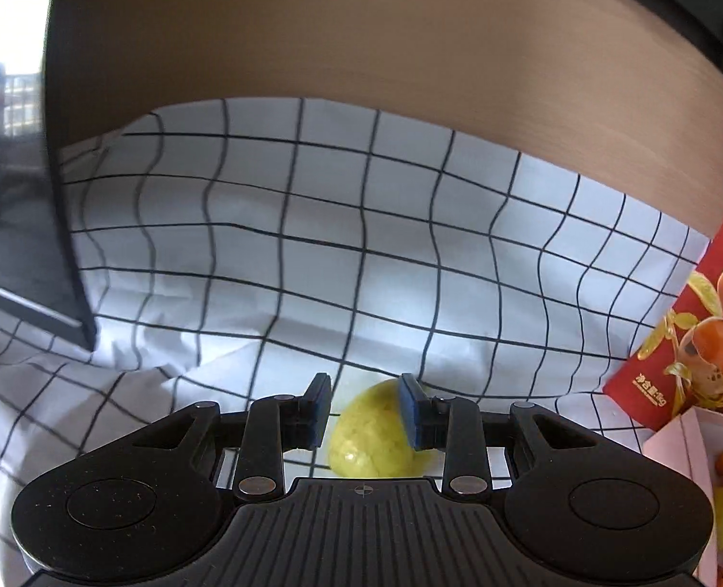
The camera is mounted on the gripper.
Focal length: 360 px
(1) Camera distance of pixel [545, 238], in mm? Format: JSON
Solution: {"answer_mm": 238}
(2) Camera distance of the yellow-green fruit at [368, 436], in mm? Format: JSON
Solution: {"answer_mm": 167}
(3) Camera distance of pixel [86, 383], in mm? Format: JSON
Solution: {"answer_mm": 165}
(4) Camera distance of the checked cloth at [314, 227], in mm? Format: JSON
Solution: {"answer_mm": 199}
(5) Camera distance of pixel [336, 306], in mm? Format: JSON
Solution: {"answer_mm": 214}
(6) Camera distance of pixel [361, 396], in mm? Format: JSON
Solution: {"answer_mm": 186}
